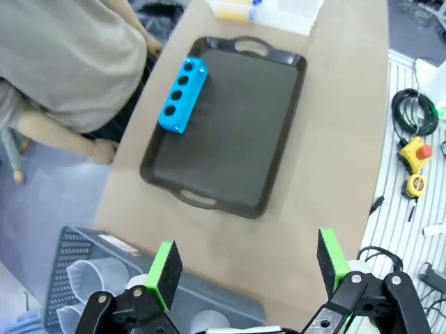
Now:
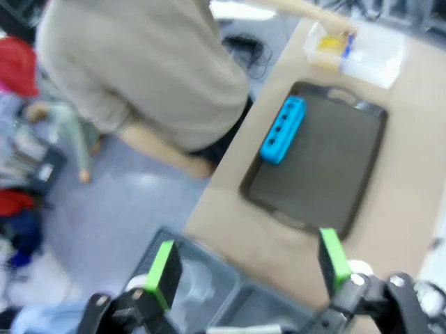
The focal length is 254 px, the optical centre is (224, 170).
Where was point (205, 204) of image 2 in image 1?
[109, 191]
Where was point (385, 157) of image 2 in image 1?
[308, 111]
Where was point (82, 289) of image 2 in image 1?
[40, 295]
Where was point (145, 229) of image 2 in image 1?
[84, 222]
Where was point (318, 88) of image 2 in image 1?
[225, 41]
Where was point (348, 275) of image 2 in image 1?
on the gripper
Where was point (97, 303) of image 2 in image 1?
on the gripper
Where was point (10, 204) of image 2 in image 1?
out of view
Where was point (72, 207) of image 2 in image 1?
[13, 212]
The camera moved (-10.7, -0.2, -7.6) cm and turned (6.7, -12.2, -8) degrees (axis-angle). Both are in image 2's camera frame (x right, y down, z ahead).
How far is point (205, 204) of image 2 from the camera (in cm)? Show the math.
Same point in image 1: (109, 191)
Lens distortion: too large to triangulate
Depth by eye ≈ 67.4 cm
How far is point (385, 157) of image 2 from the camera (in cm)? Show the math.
Same point in image 1: (308, 111)
Lens distortion: too large to triangulate
Depth by eye ≈ 55.4 cm
